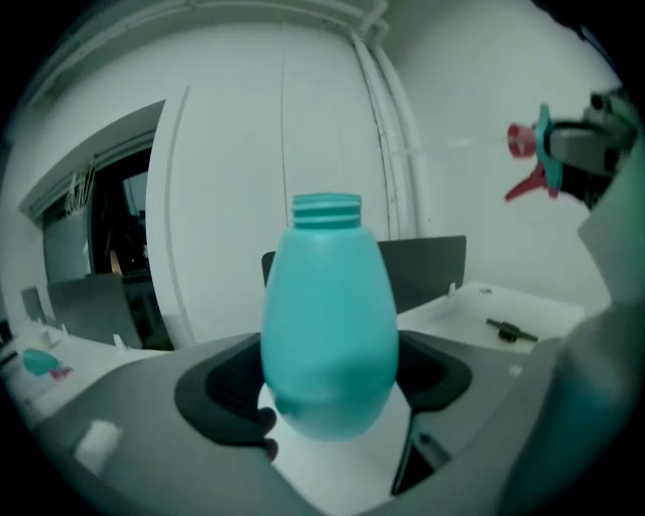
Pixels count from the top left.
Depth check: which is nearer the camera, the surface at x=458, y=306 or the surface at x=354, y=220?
surface at x=354, y=220
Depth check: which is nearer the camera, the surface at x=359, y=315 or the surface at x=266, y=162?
surface at x=359, y=315
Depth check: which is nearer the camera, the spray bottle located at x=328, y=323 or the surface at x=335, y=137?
spray bottle located at x=328, y=323
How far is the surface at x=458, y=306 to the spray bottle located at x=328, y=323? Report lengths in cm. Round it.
63
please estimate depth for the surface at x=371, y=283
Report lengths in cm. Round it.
7
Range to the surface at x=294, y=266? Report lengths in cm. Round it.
7
